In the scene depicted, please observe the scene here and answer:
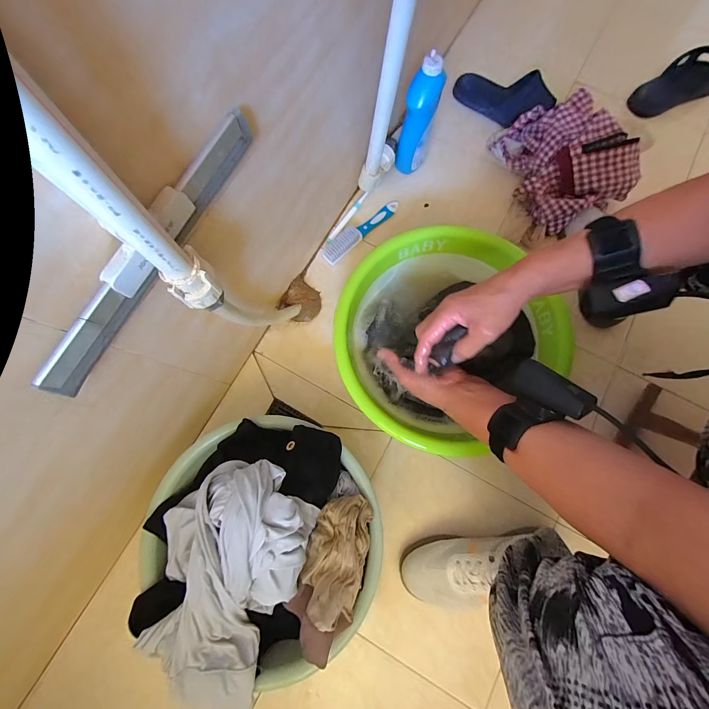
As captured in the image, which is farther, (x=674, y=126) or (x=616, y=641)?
(x=674, y=126)

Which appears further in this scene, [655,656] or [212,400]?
[212,400]

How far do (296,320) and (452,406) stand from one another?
13.18 inches

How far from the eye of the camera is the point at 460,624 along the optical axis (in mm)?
485

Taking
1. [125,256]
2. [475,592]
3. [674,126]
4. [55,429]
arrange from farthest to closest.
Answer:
[674,126]
[475,592]
[55,429]
[125,256]

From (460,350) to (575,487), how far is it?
0.16 m

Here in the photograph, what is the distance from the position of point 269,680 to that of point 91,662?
0.32 meters

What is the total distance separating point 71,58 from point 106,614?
26.86 inches

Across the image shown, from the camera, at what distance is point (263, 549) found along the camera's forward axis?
319 mm

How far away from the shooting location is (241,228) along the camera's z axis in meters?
0.39

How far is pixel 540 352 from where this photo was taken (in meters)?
0.49

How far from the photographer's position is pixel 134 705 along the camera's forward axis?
1.485 feet

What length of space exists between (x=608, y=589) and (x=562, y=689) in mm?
64

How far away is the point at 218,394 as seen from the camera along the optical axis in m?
0.55

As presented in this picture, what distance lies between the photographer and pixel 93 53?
18.9cm

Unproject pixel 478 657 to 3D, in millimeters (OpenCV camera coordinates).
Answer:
(189, 462, 471)

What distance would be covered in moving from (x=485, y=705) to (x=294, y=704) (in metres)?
0.28

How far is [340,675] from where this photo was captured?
475 millimetres

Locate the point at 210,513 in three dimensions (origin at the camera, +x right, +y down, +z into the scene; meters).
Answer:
(-0.159, 0.175, 0.341)

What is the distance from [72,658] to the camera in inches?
17.69

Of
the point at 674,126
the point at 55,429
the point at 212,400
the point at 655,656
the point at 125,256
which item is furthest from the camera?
the point at 674,126

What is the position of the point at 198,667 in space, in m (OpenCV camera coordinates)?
(-0.181, 0.363, 0.359)
